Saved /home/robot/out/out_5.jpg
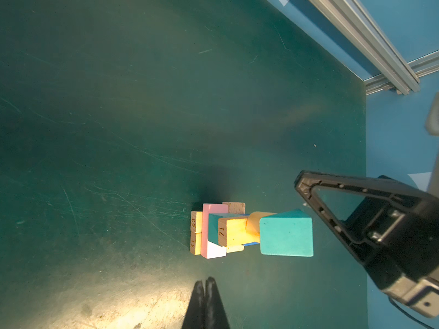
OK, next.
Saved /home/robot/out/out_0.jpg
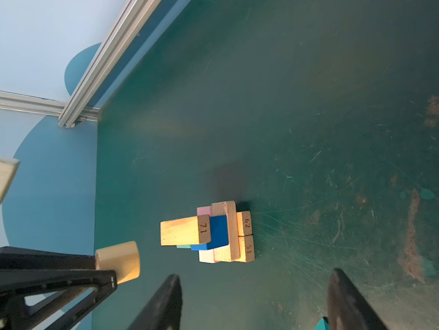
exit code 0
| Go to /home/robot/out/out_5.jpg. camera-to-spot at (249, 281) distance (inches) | 11.0 |
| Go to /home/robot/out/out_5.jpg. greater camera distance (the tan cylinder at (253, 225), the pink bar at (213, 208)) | pink bar |
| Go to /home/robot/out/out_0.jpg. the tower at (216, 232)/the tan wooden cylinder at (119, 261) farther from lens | tower |
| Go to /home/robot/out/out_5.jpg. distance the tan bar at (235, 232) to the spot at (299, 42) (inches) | 15.6 |
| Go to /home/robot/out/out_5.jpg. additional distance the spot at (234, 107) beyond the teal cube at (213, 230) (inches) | 3.6 |
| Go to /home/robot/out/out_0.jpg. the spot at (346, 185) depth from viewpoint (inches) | 8.2 |
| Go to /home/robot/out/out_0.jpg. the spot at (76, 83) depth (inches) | 27.6 |
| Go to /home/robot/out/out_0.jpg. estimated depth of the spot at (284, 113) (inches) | 10.3 |
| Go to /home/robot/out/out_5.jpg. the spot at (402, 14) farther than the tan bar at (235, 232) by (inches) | 9.1 |
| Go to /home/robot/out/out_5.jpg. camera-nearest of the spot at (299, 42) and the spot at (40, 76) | spot at (40, 76) |
